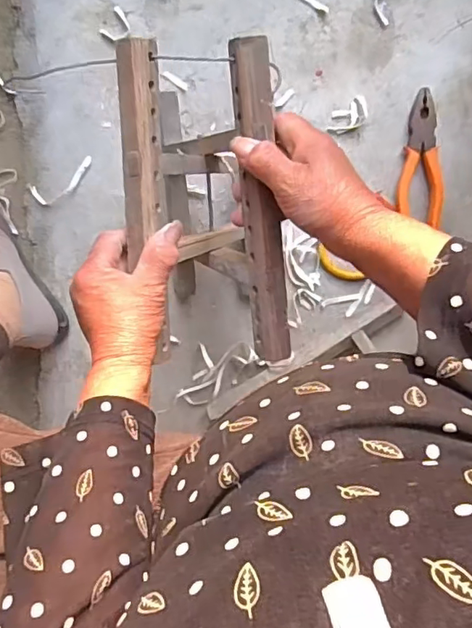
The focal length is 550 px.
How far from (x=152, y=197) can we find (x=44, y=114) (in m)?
0.363

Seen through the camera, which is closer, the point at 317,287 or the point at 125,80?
the point at 125,80

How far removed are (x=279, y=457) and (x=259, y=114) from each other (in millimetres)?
250

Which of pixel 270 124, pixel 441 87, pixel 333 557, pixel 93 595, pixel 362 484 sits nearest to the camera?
pixel 333 557

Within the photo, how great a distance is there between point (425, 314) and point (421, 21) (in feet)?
1.626

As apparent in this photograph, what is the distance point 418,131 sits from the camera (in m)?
0.676

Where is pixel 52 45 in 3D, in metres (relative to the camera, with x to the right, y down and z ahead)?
(-0.228, -0.333, 0.669)

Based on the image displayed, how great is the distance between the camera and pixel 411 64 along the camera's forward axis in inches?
26.44

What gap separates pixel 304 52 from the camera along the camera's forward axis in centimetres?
67.2

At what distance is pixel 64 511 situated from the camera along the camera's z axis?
32.0 cm

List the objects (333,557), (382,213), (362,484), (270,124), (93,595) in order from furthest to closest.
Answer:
1. (270,124)
2. (382,213)
3. (93,595)
4. (362,484)
5. (333,557)

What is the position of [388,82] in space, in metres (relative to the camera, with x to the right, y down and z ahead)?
(0.186, -0.284, 0.678)

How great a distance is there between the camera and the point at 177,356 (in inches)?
28.99

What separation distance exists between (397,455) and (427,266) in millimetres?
124

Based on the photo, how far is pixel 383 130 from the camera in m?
0.685

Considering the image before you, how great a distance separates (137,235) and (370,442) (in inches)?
9.57

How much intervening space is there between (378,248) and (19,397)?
1.955ft

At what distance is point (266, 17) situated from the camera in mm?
661

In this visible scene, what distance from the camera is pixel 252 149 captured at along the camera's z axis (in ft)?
1.289

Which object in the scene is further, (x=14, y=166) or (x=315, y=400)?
(x=14, y=166)

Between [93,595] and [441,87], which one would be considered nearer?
[93,595]

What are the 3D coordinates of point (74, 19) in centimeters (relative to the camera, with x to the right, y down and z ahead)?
(-19.9, -36.2, 66.2)

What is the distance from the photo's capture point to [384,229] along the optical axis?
355 mm
